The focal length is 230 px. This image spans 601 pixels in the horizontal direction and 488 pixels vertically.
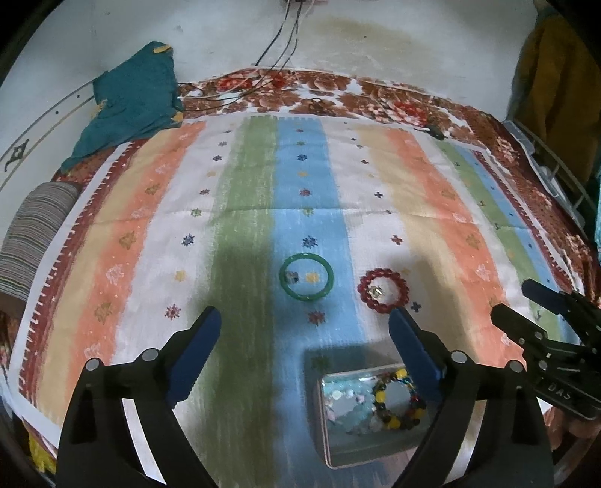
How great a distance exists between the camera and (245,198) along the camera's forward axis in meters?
0.388

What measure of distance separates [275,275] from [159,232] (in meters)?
0.211

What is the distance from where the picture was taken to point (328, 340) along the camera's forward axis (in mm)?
260

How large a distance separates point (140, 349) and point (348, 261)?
31.1 cm

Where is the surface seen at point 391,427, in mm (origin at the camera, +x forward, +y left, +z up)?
(186, -97, -200)

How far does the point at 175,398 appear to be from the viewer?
5.9 centimetres

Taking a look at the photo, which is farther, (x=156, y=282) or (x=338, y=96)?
(x=338, y=96)

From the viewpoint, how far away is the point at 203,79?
698 millimetres

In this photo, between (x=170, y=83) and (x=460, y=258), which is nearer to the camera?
(x=460, y=258)

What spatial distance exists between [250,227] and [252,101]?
0.556m

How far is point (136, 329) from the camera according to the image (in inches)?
9.04

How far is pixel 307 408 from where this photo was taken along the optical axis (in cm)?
20.6

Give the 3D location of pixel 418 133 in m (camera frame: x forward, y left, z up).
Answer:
(0.641, -0.383, 0.386)

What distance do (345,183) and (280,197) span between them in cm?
13.3

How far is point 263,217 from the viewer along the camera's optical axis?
364 mm

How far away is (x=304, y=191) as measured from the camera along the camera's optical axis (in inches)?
16.15

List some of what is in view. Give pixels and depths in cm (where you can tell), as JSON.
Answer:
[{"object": "shallow metal tin", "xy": [334, 447]}, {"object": "red bead bracelet", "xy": [384, 290]}, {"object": "striped cloth", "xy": [432, 195], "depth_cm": 44.0}, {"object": "multicoloured bead bracelet", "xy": [399, 402]}, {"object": "green bangle", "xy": [306, 277]}, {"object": "teal garment", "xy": [132, 98]}]

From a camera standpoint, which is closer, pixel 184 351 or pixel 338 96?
pixel 184 351
